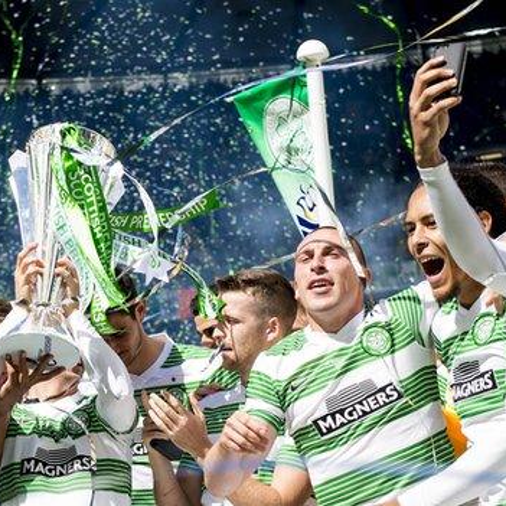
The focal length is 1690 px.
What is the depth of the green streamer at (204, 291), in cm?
568.0
